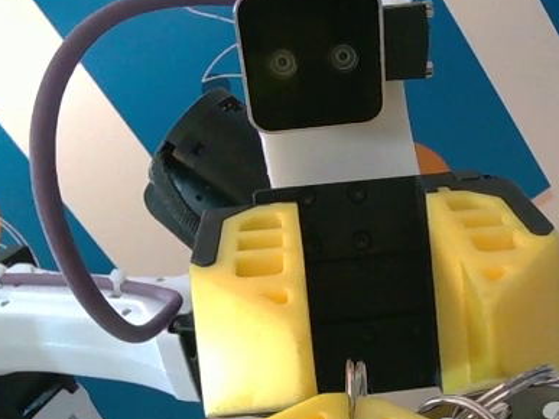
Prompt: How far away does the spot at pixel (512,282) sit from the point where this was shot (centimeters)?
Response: 10.8

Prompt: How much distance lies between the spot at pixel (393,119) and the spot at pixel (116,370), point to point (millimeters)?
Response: 245

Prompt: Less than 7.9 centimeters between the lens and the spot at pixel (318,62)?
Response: No.

